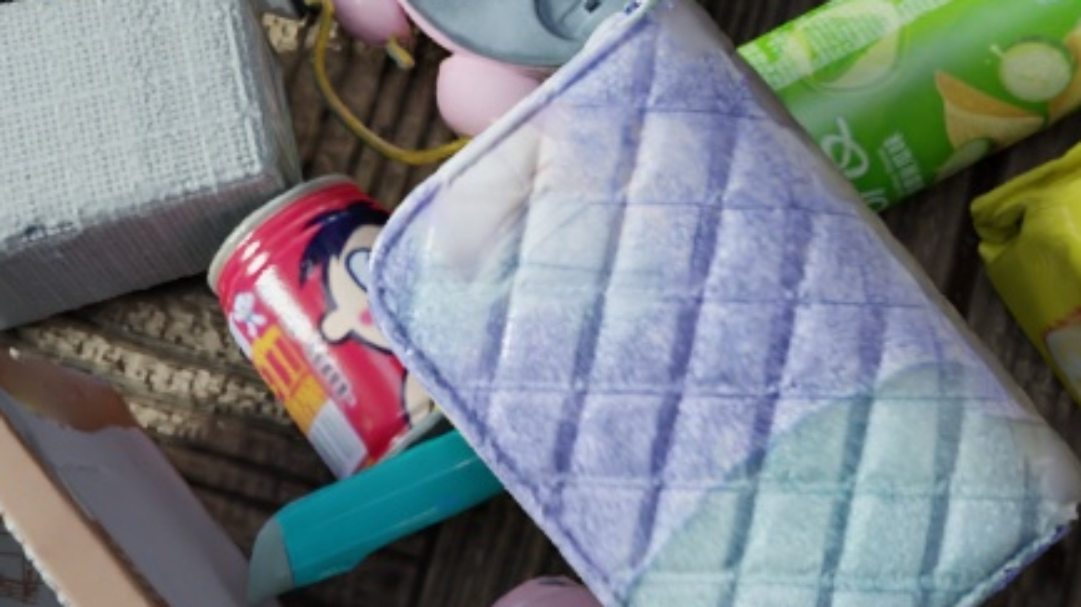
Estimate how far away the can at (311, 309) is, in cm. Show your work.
Opposite edges: (272, 198), (398, 452)
Actual span ~ 9.2 cm
Apparent span = sqrt((398 - 272)**2 + (452 - 198)**2) = 284 px
Focal length ~ 2290 px
Depth = focal length * actual span / apparent span = 2290 * 9.2 / 284 = 74.2 cm
